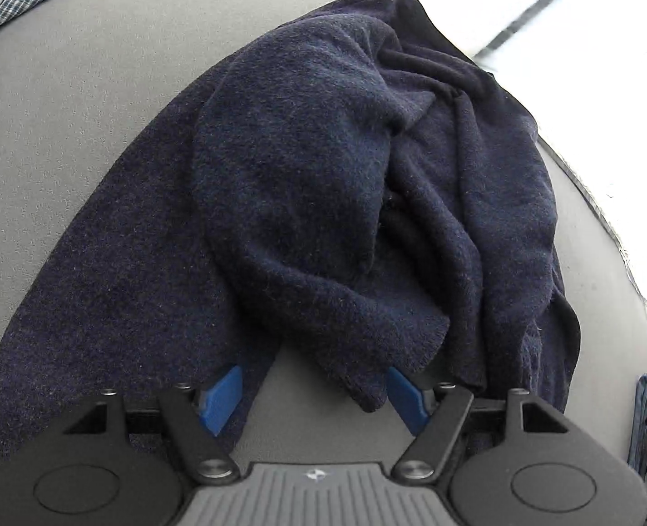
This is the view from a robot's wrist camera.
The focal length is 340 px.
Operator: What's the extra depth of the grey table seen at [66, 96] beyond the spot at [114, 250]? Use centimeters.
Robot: 2.9 centimeters
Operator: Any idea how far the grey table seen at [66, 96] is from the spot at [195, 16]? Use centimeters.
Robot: 15.1 centimeters
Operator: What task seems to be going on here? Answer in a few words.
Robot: Handling or picking up cloth
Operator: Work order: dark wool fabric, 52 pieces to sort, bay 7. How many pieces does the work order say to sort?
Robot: 52 pieces
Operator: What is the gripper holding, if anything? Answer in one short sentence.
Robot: The gripper is not holding anything, as its jaws are open with nothing gripped between them.
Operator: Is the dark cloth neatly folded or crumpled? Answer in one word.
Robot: Crumpled
